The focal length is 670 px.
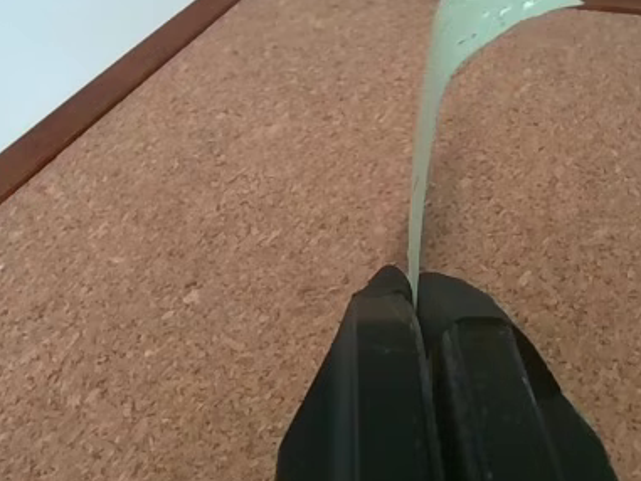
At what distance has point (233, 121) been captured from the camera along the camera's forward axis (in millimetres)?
209

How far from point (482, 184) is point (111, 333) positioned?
0.320ft

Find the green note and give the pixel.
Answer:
[466, 49]

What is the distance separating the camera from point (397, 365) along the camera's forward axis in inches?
2.74

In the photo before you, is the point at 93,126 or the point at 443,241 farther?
the point at 93,126

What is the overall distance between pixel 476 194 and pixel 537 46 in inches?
3.00

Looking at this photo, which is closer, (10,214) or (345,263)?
(345,263)

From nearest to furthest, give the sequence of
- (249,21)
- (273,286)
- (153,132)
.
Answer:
(273,286), (153,132), (249,21)

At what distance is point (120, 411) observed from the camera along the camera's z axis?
0.453 ft

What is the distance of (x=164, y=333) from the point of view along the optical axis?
0.496 ft

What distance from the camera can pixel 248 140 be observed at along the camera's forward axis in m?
0.200

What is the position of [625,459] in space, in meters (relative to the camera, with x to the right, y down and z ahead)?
(0.053, 0.039, 0.112)

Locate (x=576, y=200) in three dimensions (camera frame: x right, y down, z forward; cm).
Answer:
(6.3, -1.0, 15.9)

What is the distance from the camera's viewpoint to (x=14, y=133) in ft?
0.808

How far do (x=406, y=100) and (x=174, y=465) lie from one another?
0.413 ft

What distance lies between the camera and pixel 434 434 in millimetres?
64

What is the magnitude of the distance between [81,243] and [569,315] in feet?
0.408

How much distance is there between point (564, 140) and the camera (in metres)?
0.176
